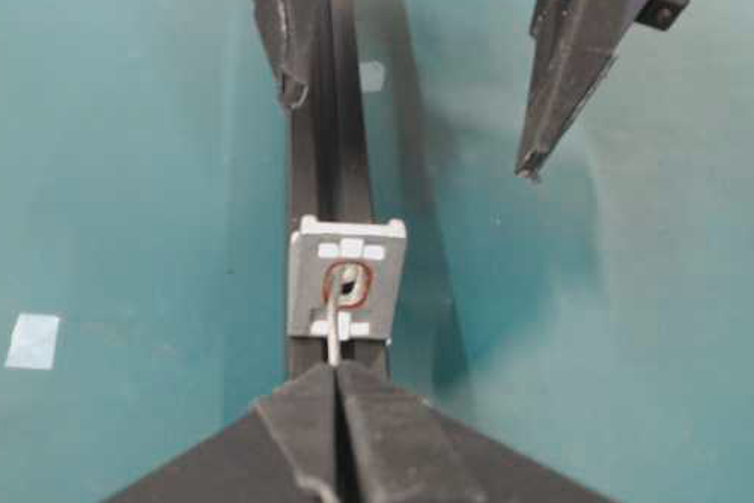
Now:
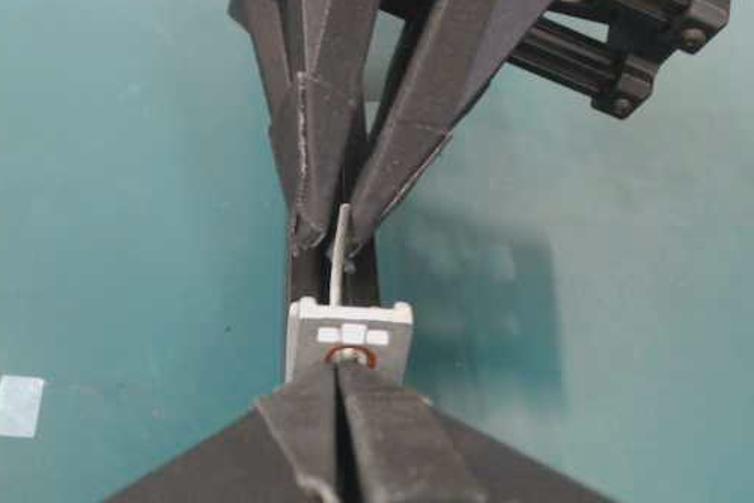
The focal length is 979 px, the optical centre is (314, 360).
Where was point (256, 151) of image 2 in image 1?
[252, 106]
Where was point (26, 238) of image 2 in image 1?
[35, 189]
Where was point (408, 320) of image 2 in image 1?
[402, 235]
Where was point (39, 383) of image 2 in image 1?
[55, 320]
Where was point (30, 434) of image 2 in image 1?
[47, 366]
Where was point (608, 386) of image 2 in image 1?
[593, 316]
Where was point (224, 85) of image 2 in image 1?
[219, 45]
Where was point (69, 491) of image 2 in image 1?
[87, 417]
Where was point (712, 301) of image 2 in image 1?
[690, 238]
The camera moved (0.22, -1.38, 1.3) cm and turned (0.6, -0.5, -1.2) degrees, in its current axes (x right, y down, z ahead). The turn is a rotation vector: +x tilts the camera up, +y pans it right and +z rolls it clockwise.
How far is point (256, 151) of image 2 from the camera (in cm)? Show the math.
In image 1: (252, 106)
Lens distortion: small
With the camera's turn undone = (252, 106) rotated by (-0.6, 0.5, 1.2) degrees = (266, 116)
Parallax in y = 116 - 151 = -35 px
Pixels from centre = 116 - 360 = -244 px
Depth = (focal length * move down - pixels from centre * move ahead) / parallax = (979 * (-1.38) - (-244) * 1.3) / (-35) = (-1351.02 - (-317.2)) / (-35) = -1033.82 / (-35) = 29.5 cm
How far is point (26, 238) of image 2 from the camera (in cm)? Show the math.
In image 1: (35, 189)
Lens distortion: small
With the camera's turn undone = (35, 189) rotated by (-0.6, 0.5, 1.2) degrees = (48, 194)
Parallax in y = 194 - 238 = -44 px
Pixels from centre = 194 - 360 = -166 px
Depth = (focal length * move down - pixels from centre * move ahead) / parallax = (979 * (-1.38) - (-166) * 1.3) / (-44) = (-1351.02 - (-215.8)) / (-44) = -1135.22 / (-44) = 25.8 cm
